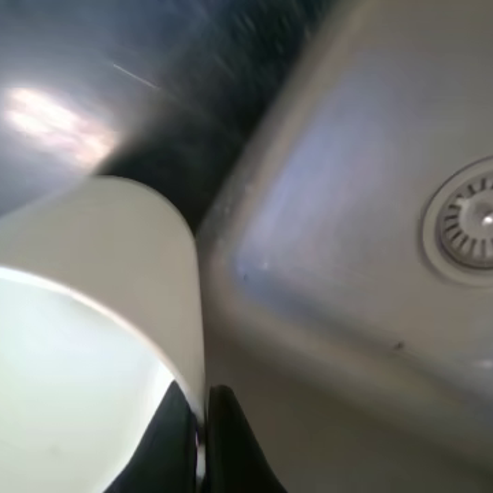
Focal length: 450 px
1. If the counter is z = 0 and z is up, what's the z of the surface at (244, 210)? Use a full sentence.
Measured up from the counter, the surface at (244, 210) is at 0 millimetres.
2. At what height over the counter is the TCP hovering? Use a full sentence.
The fingertips are 81 millimetres off the counter.
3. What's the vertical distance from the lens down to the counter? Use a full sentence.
The lens's height over the counter is 159 millimetres.
